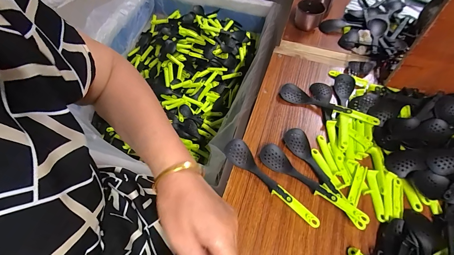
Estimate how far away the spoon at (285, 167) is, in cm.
38.2
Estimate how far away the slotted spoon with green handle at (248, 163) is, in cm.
37.9
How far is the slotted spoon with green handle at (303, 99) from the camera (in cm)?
46.3
